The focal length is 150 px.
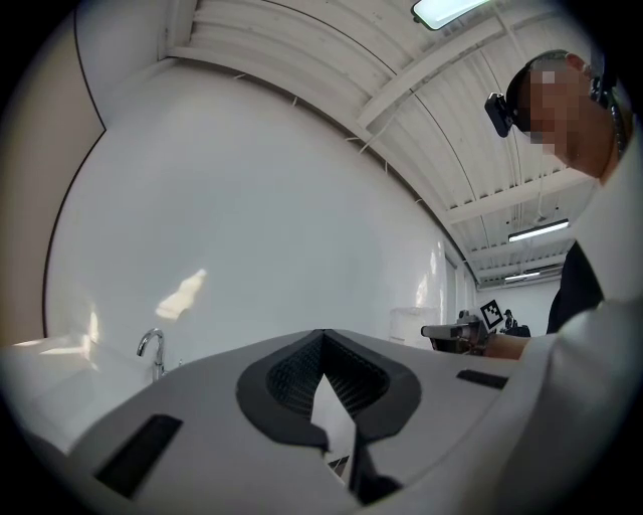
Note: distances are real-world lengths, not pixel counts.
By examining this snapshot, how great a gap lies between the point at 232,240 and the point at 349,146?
1.300 metres

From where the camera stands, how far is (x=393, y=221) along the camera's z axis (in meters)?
1.298

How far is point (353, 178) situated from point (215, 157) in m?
0.961

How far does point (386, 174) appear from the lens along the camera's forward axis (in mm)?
1445

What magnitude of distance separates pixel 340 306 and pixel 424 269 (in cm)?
125.5

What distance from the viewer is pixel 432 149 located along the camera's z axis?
115.0 centimetres

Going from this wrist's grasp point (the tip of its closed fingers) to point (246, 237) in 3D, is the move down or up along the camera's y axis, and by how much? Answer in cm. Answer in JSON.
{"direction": "up", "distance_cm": 14.1}

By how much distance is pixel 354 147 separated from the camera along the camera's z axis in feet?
4.065

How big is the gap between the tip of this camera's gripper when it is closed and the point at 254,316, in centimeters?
60.6

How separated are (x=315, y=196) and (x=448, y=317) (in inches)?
123.65

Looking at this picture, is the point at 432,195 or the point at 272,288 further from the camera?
the point at 432,195

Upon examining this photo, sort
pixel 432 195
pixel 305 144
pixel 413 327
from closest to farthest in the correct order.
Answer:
pixel 413 327
pixel 305 144
pixel 432 195

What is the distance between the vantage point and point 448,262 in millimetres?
2630

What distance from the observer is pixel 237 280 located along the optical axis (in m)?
0.595

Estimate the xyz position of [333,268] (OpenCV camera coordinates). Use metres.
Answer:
(0.077, 0.063, 0.856)

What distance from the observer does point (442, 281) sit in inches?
70.11

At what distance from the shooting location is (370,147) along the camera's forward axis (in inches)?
50.31

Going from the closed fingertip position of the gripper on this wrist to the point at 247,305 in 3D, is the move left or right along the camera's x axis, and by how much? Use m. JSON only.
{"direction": "left", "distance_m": 0.316}

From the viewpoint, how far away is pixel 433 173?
4.617 ft

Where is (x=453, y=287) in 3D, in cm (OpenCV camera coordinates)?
(290.6, 65.2, 260.8)

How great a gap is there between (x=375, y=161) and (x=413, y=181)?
503mm

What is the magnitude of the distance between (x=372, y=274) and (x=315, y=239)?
18.96 inches

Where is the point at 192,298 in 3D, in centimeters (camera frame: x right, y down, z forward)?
(-50.5, 16.4, 48.5)

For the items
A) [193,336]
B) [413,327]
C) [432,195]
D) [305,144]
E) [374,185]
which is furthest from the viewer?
[432,195]

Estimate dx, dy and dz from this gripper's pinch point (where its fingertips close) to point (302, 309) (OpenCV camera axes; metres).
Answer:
(-0.090, 0.205, 0.610)

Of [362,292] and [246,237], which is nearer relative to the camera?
[246,237]

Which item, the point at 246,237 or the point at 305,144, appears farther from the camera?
the point at 305,144
